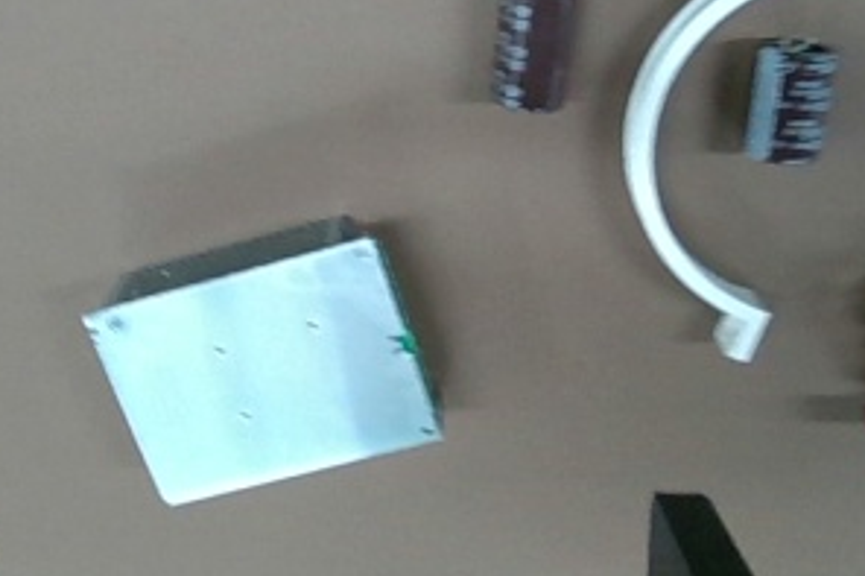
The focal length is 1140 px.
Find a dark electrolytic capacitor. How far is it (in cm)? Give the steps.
Pixel: (536, 24)
Edges: (496, 26), (575, 33)
Apparent size = sqrt((575 - 496)^2 + (33 - 26)^2) = 79 px
Actual size: about 3.1 cm
Distance = focal length * actual size / apparent size = 1140 * 3.1 / 79 = 44.7 cm
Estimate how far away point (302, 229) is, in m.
0.496
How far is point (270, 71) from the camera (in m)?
0.482
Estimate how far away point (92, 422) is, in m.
0.538
